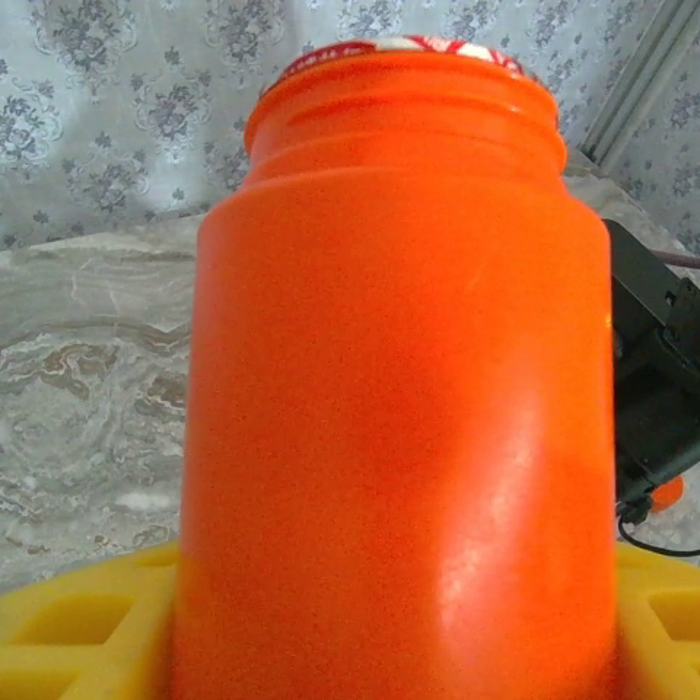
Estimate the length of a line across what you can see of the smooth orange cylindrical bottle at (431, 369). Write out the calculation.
True size ≈ 4.8 cm
Edges: (191, 369), (610, 369)
Size in pixels = 610 − 191 = 419 px
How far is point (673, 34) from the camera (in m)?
0.693
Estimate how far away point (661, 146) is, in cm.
76.7
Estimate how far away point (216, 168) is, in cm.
52.9
